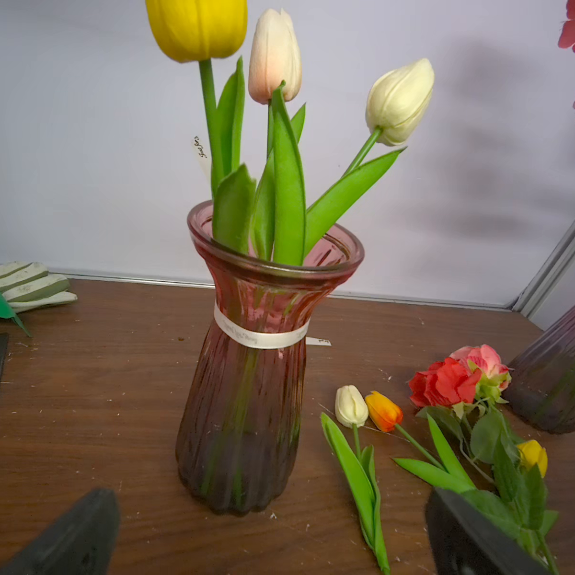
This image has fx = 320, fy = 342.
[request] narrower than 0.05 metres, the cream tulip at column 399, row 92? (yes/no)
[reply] yes
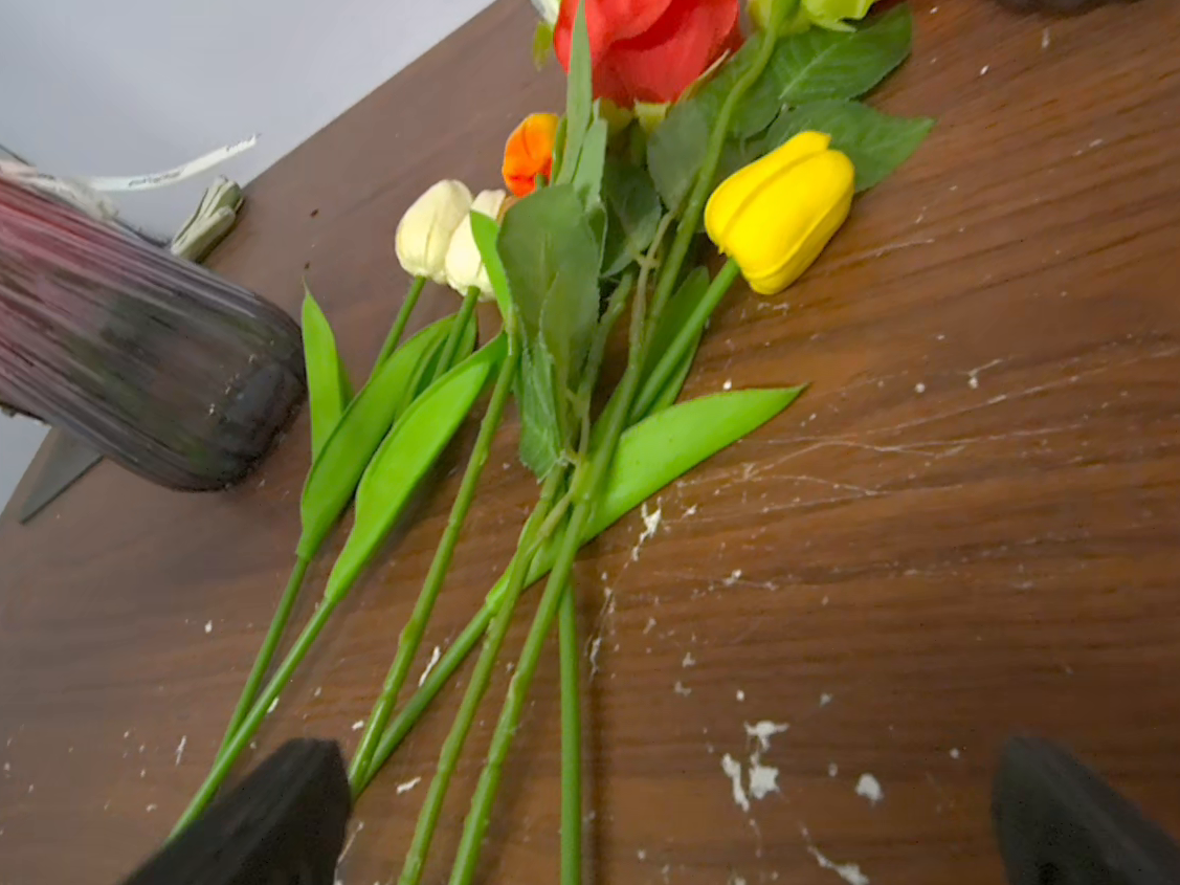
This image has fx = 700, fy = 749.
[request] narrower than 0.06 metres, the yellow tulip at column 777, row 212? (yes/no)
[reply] yes
